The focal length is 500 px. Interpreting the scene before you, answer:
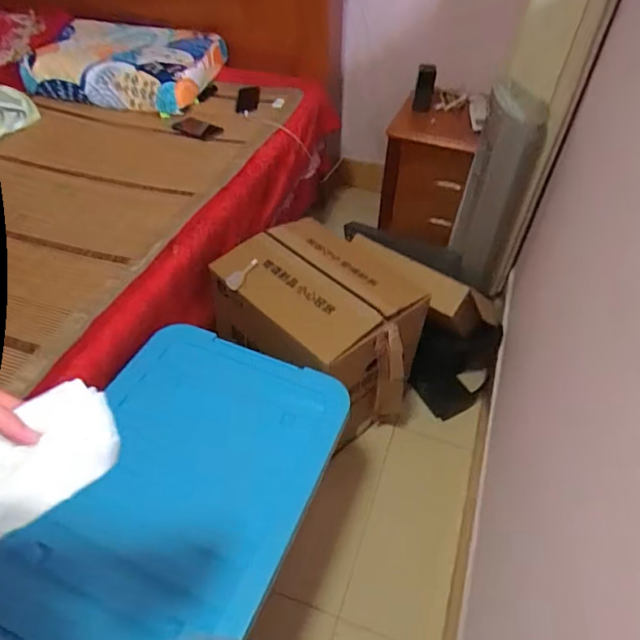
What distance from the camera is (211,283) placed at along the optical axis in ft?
3.84

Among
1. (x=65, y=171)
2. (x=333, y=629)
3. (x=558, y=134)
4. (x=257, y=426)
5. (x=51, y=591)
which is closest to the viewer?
(x=51, y=591)

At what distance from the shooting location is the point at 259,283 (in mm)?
1103

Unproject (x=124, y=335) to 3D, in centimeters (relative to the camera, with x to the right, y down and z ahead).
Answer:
(-40.8, 3.3, 105.0)

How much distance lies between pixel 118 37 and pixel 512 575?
2.09m

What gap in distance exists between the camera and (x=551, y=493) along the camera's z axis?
5.177 feet

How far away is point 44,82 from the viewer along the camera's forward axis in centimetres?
156.3

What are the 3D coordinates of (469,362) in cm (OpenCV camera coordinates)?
(42.8, 12.2, 144.4)

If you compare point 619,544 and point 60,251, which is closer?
point 60,251

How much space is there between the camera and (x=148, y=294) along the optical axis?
109.0 cm

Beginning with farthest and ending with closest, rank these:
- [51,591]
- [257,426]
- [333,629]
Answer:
[333,629]
[257,426]
[51,591]

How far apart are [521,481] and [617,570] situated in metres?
0.36

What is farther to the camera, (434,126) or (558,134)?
(434,126)

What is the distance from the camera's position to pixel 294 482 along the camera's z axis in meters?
0.88

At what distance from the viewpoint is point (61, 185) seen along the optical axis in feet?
4.27

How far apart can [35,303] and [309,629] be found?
86.1 centimetres

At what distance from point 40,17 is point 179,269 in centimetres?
121.8

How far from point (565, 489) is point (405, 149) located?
1.15 metres

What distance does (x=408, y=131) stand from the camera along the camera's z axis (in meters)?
1.54

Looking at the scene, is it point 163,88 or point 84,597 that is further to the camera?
point 163,88

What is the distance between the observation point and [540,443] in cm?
164.8

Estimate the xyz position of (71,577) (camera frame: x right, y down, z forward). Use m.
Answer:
(-0.376, 0.391, 0.762)

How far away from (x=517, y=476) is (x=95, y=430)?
5.029 ft
